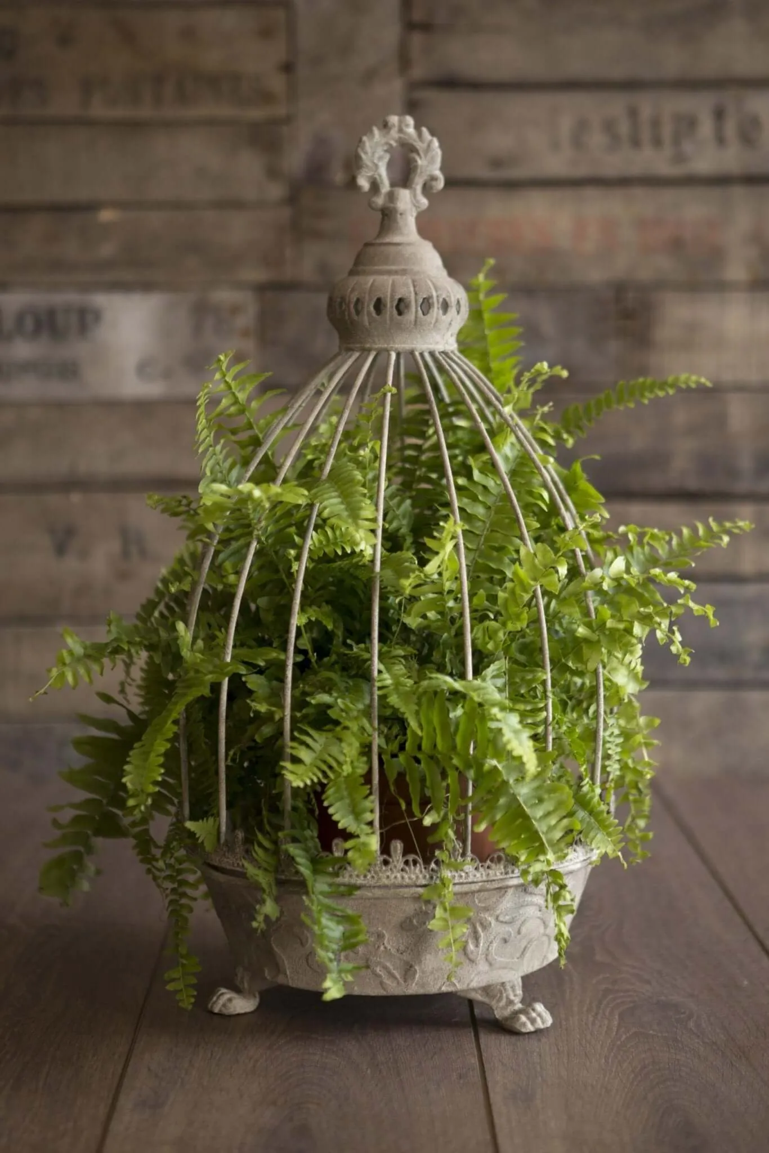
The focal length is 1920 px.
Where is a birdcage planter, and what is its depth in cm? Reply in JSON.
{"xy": [387, 732], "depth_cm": 113.4}
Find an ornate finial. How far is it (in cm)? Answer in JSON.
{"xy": [380, 156], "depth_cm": 120.4}
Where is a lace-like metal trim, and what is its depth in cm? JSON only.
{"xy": [394, 866], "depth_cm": 113.0}
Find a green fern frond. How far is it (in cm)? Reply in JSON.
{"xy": [618, 400], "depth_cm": 125.2}
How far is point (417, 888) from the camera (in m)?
1.131
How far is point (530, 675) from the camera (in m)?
1.127
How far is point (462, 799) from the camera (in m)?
1.116
